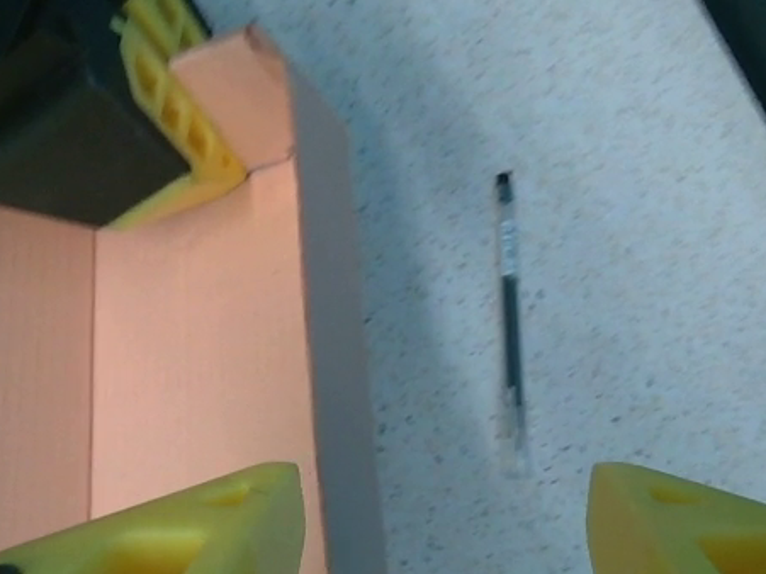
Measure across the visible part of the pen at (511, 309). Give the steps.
Actual span: about 13.8 cm
Opposite edges: (508, 172), (515, 465)
Span in pixels = sqrt((515 - 508)^2 + (465 - 172)^2) = 293 px
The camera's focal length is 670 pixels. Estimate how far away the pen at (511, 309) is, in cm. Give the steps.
Depth = focal length * actual span / span in pixels = 670 * 13.8 / 293 = 31.6 cm
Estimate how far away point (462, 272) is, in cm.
30.8
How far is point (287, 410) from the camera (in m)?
0.174
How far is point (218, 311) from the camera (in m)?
0.195
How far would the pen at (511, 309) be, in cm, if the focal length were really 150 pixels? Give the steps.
Depth = focal length * actual span / span in pixels = 150 * 13.8 / 293 = 7.1 cm
